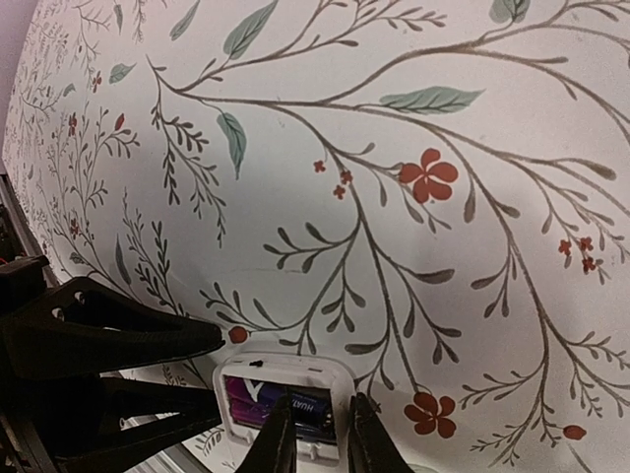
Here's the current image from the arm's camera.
How far does point (472, 454) lie from the point of view of this shot? Tell me briefly. Answer: Somewhere near 8.6 centimetres.
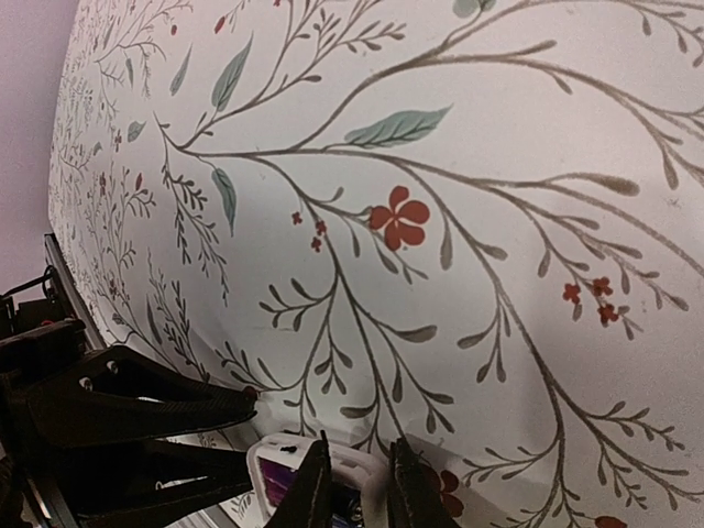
How far does point (391, 17) lie from the point of view of this shot? Tell me briefly. Answer: Somewhere near 8.2 centimetres.
